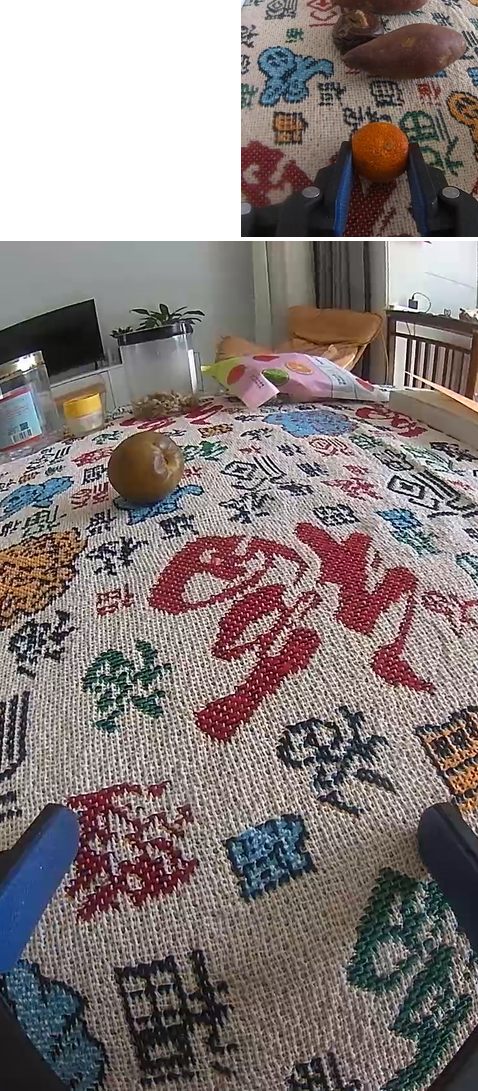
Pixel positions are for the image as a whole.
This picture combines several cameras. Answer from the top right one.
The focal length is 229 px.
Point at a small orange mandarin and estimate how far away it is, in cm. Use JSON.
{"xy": [379, 155], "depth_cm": 10.4}
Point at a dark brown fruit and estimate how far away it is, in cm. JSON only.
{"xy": [357, 27], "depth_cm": 16.8}
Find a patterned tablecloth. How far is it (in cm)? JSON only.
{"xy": [292, 89], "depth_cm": 15.5}
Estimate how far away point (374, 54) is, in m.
0.148
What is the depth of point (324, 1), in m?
0.224
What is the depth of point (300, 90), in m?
0.155
